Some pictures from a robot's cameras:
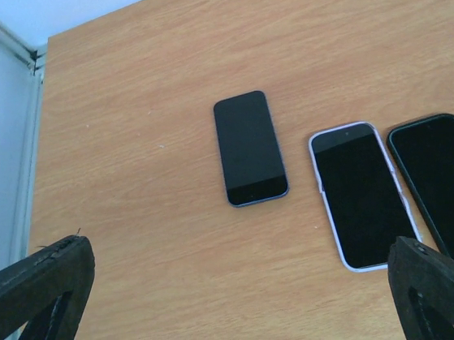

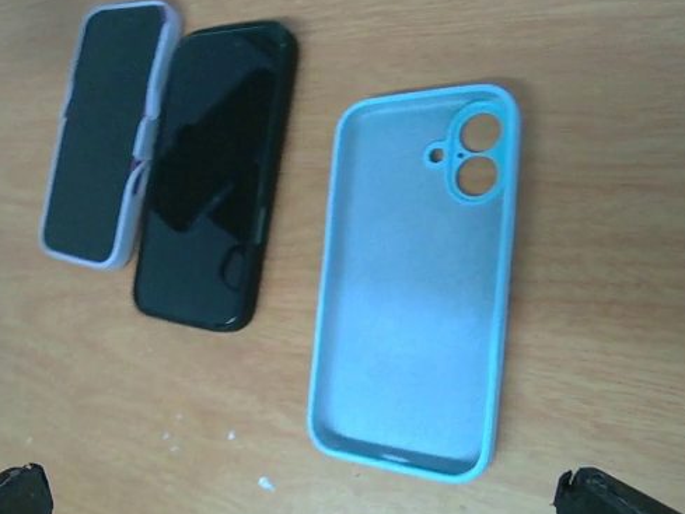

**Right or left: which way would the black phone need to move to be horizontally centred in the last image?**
right

